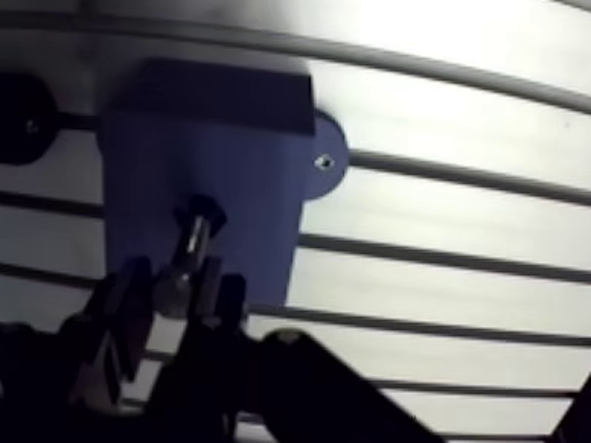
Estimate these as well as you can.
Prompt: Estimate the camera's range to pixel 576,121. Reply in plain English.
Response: Close to 0.263 m.

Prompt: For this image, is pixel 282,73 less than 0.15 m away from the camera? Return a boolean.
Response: false

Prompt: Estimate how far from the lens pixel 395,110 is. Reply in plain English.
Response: I'd estimate 0.263 m.

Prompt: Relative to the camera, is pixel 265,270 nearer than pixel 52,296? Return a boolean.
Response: true

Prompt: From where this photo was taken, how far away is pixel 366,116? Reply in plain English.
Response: That's 0.265 m.

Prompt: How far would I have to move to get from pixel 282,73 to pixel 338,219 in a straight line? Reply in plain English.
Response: Best guess: 0.082 m.

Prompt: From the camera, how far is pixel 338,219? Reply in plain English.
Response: The depth is 0.295 m.

